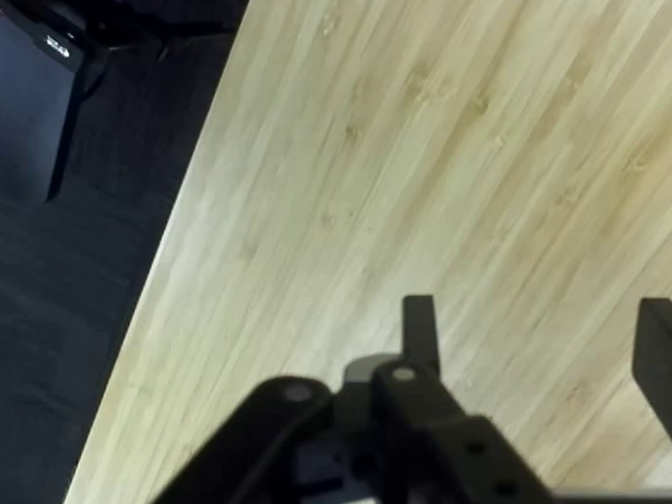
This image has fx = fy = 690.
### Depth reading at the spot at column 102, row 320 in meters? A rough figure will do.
1.51 m

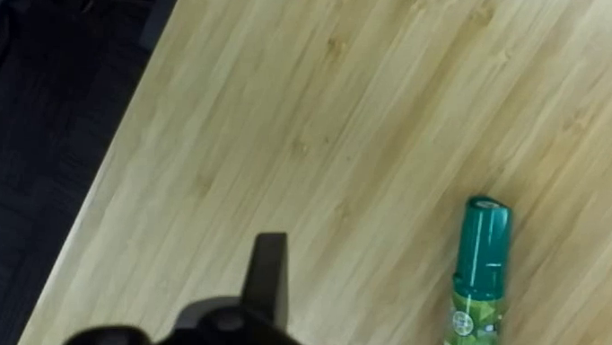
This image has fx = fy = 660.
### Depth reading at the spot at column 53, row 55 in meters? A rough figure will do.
1.19 m

